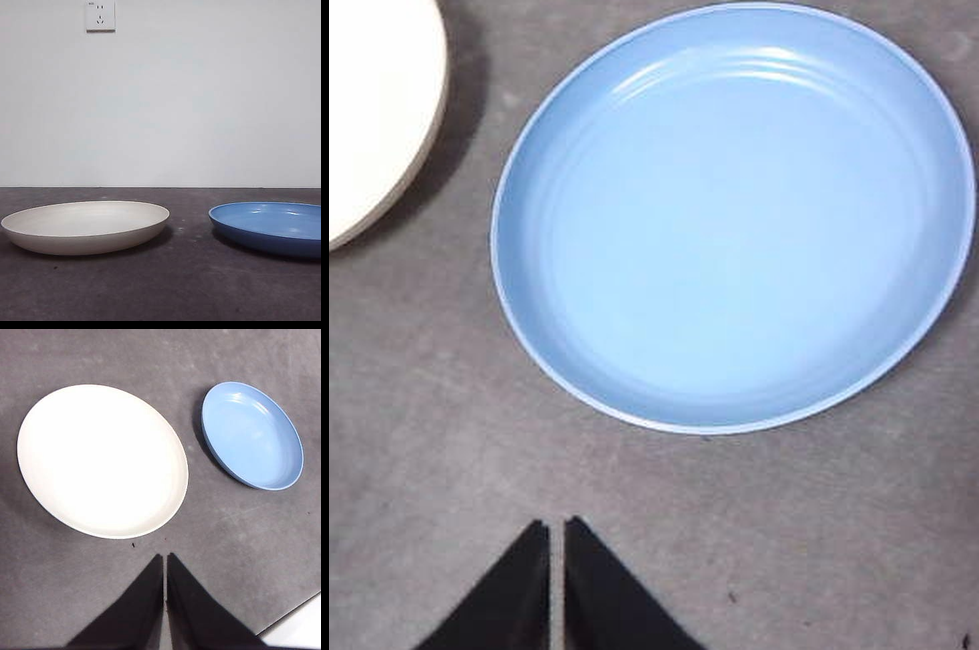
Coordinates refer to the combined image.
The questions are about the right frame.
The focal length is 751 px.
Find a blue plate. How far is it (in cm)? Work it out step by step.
Location: (736, 216)
Opposite edges: (494, 272), (973, 165)
Apparent span = sqrt((973 - 494)^2 + (272 - 165)^2) = 491 px
Actual span ≈ 20.1 cm
Depth = focal length * actual span / apparent span = 751 * 20.1 / 491 = 30.7 cm
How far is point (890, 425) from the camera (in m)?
0.298
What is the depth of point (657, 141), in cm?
36.1
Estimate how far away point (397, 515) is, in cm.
35.1
